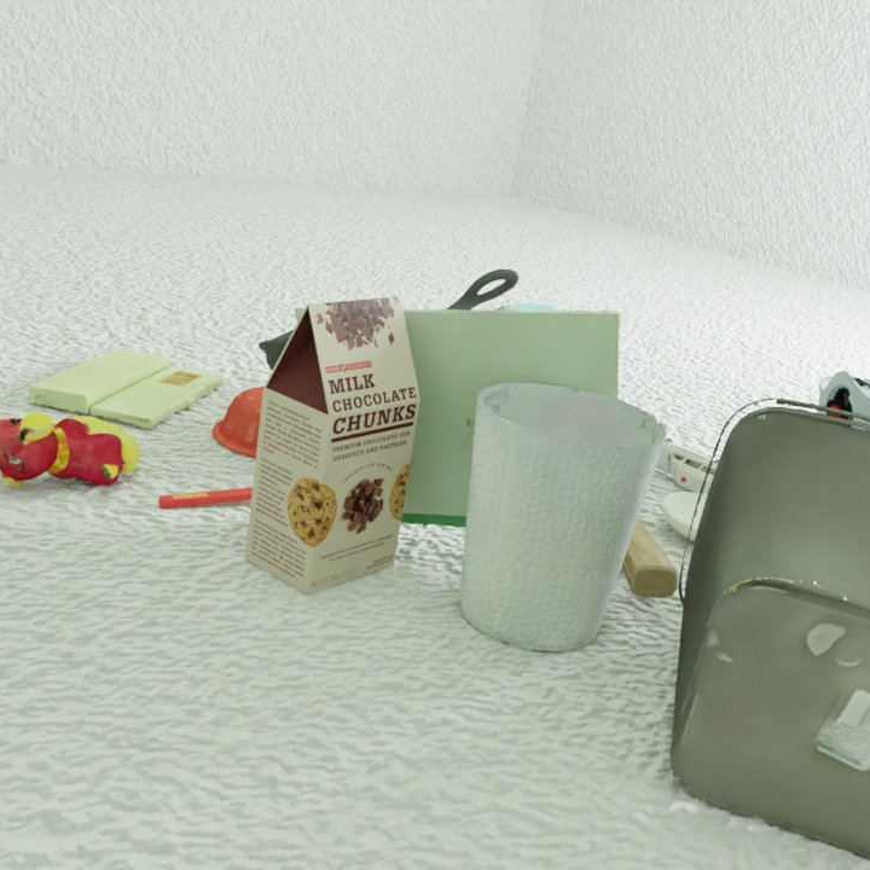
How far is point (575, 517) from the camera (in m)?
0.729
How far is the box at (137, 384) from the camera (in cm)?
116.1
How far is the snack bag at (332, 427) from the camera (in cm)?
82.0
